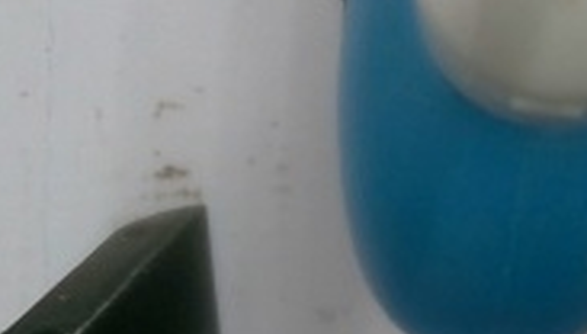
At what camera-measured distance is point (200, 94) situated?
361 mm

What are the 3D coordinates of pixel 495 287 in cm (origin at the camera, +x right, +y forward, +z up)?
(2.7, 9.1, -1.6)

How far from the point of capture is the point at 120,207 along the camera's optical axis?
357mm

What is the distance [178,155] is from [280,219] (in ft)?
0.197

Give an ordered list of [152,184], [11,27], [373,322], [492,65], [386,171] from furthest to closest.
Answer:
[11,27] → [152,184] → [373,322] → [386,171] → [492,65]

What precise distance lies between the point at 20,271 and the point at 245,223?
0.366 ft

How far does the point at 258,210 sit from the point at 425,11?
0.275 m

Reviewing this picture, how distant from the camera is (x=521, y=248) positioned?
0.286ft

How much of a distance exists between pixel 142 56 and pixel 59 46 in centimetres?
4.3

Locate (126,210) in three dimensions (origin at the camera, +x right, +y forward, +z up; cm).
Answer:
(-7.9, 35.6, -2.2)

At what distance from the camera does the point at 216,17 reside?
36.7 centimetres

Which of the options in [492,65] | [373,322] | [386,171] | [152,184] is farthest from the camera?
[152,184]

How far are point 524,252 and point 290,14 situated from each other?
0.289 metres

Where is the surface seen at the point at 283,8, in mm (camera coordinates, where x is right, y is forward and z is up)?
(-3, 363, 79)

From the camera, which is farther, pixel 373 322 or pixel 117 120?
pixel 117 120

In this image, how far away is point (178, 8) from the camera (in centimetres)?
37.1

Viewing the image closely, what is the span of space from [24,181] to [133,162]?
54mm

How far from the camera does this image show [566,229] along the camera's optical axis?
85 mm

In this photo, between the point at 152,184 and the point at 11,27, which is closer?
the point at 152,184

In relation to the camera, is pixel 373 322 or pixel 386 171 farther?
pixel 373 322

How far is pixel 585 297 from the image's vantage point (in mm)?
91

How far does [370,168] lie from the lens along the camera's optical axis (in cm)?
9.6

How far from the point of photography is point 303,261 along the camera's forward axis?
0.338 meters
